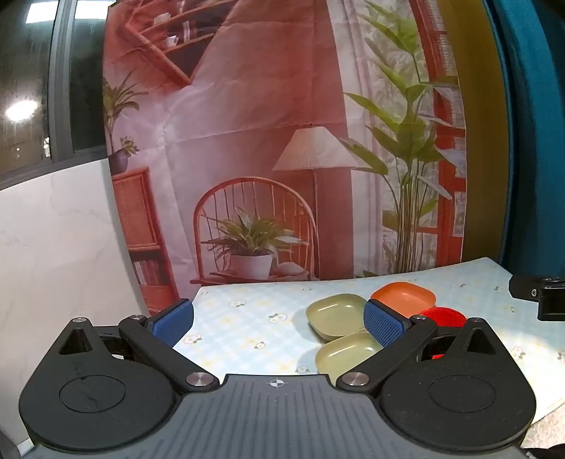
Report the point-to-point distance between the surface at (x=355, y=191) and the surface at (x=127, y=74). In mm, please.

about 793 mm

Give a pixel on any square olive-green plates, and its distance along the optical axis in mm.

(x=335, y=313), 576 mm

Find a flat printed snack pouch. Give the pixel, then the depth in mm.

not visible

